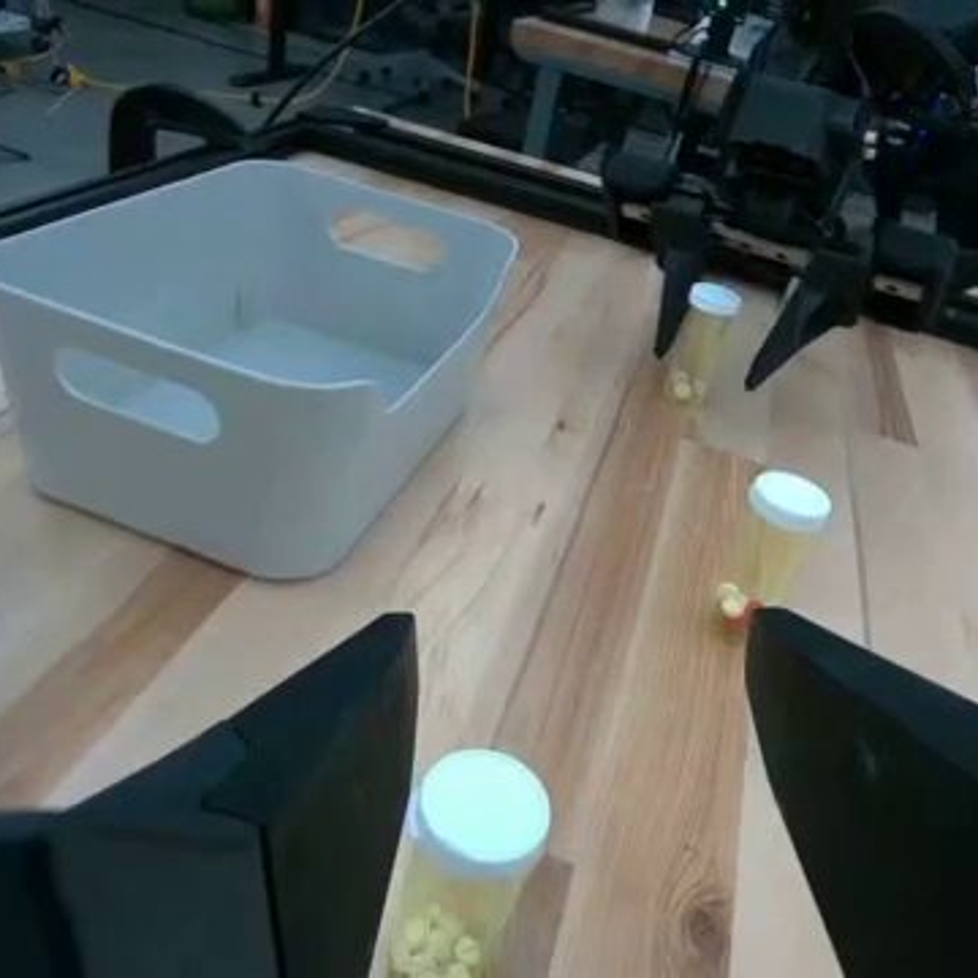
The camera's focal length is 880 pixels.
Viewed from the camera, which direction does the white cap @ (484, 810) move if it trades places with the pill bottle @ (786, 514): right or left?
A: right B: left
A

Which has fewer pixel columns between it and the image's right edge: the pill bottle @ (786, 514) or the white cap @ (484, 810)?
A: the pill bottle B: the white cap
A

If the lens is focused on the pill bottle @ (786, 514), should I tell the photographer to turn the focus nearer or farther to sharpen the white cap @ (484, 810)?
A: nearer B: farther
A

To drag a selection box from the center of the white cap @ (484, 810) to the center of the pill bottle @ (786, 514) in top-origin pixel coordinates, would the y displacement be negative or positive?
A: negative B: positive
A

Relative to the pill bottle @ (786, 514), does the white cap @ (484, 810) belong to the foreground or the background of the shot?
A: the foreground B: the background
A

